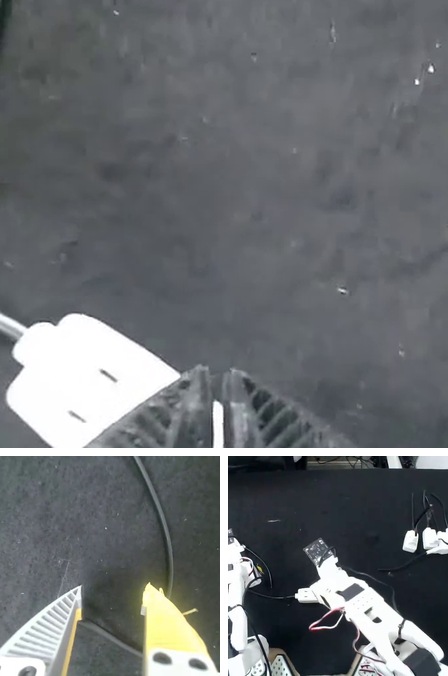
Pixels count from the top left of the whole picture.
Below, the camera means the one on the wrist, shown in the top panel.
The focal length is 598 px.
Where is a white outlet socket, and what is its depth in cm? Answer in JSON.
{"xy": [77, 380], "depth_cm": 15.4}
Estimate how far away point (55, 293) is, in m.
0.165
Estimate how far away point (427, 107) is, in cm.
16.7
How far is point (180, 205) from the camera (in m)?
0.166
